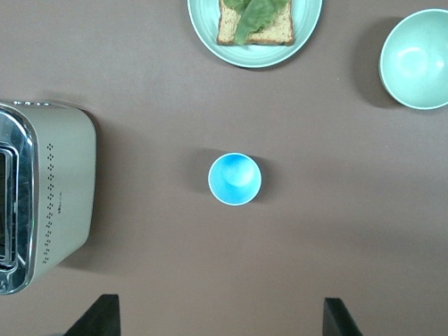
If the pale blue cup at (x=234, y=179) drifted to the left in the image and the toaster didn't move, would the two get closer horizontally?

yes

If the camera swivels sideways, in which direction, left or right, does the toaster get centred before it is lost?

left

